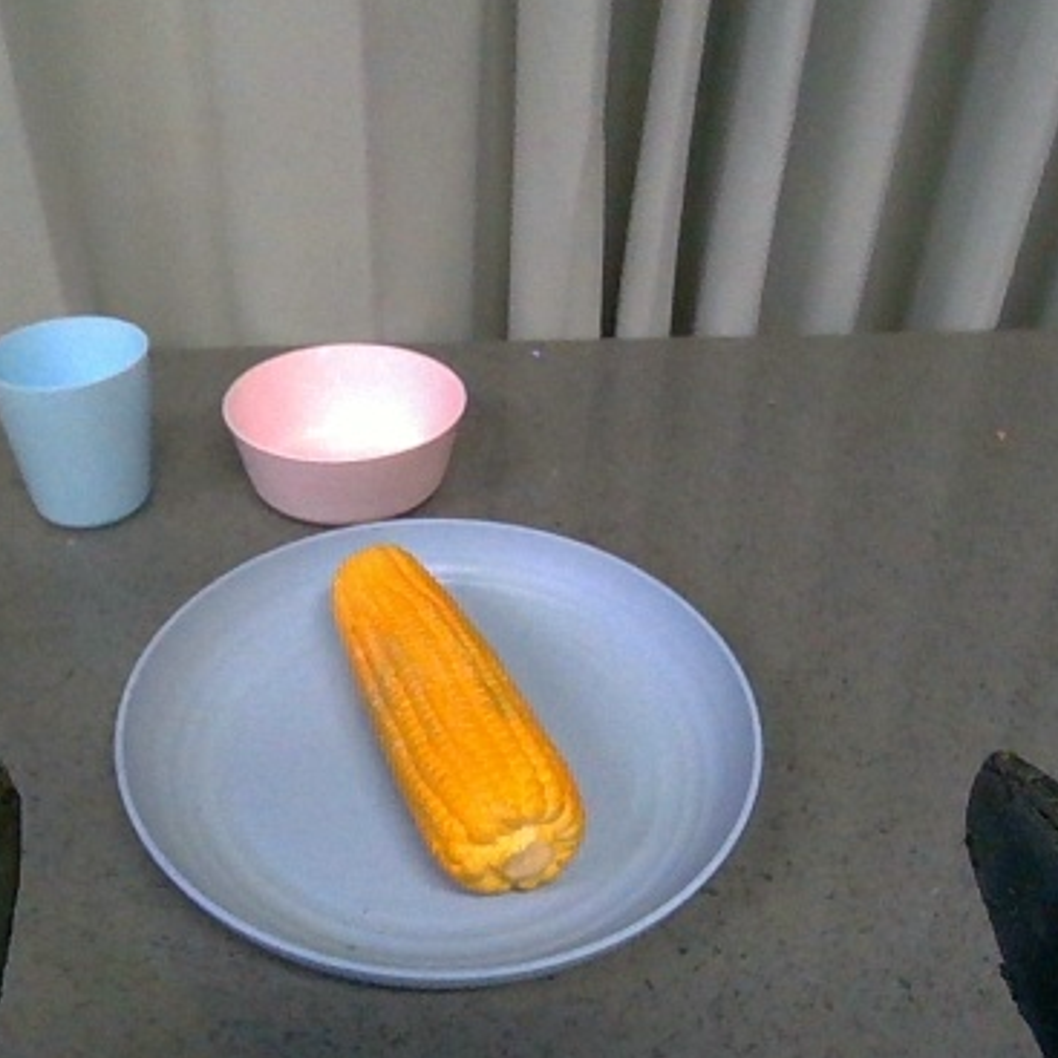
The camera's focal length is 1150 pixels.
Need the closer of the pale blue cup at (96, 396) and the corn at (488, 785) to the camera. Going with the corn.
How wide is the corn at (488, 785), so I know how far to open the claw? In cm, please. It measures about 4.9 cm.
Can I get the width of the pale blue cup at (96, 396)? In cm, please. About 6.5 cm.
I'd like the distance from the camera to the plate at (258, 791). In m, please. 0.400 m or so.
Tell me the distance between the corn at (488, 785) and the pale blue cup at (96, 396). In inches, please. About 10.4 in.
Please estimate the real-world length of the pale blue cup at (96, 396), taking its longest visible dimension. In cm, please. Somewhere around 10.2 cm.
